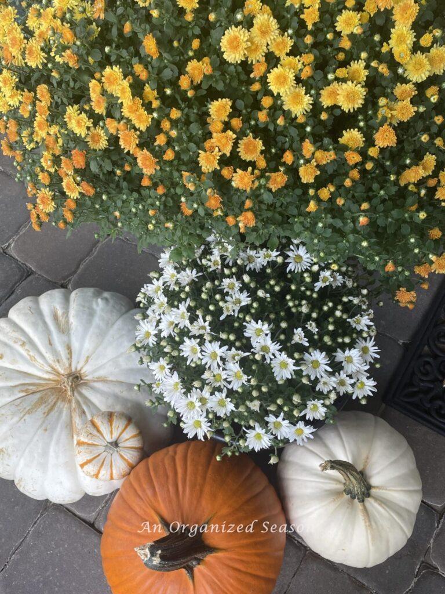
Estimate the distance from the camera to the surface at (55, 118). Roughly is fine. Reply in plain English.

The surface at (55, 118) sits about 1.00 meters away.

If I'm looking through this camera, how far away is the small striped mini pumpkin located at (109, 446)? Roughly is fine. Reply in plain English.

That's 1.06 meters.

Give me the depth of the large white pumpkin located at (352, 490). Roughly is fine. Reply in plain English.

1.02 meters, roughly.

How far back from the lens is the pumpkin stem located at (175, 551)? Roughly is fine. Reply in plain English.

0.97 meters or so.

